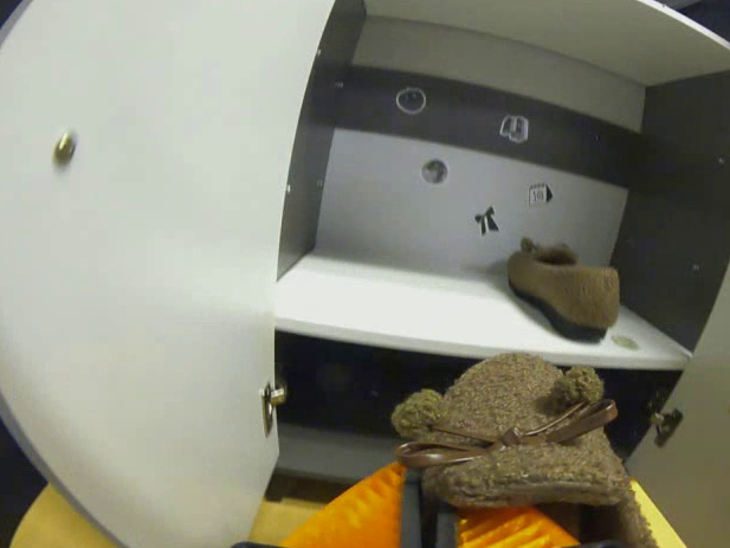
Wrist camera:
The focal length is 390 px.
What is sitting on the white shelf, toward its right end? A fuzzy brown shoe with a dark sole is sitting on the shelf.
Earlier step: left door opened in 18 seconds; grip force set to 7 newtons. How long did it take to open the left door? 18 seconds
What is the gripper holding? It is holding a fuzzy brown slipper with a shiny brown bow and pom-poms.
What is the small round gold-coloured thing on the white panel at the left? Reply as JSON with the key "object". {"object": "door knob"}
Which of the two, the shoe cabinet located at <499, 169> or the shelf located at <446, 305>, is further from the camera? The shoe cabinet is deeper.
